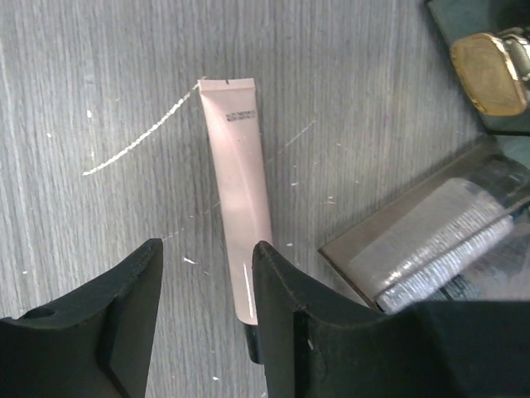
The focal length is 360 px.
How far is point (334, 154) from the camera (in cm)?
19.4
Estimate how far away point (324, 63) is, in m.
0.18
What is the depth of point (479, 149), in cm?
18.7
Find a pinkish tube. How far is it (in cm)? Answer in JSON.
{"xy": [228, 95], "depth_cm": 16.3}
